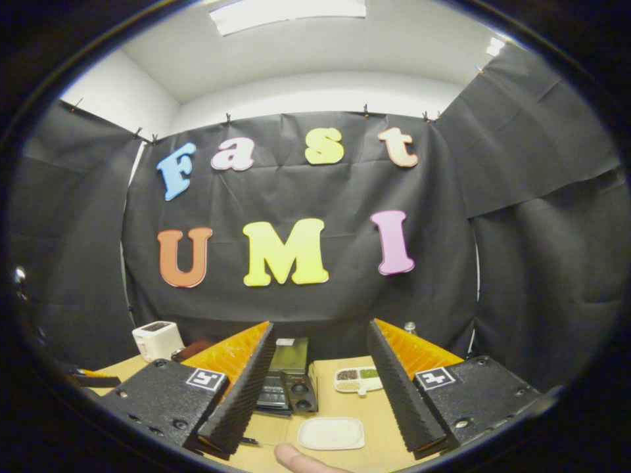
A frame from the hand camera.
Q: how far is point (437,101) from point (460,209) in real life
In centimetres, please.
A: Just about 127.5 centimeters.
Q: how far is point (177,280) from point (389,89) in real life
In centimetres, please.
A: Just about 220.4 centimeters.
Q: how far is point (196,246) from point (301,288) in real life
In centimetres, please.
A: Just about 53.9 centimeters.
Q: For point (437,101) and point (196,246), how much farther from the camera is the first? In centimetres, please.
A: Point (437,101) is 35.0 centimeters farther back.
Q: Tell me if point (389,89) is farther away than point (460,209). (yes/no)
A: yes
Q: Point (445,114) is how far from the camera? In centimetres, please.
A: I'd say 87.1 centimeters.
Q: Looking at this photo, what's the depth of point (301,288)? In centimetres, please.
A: 84.7 centimeters or so.
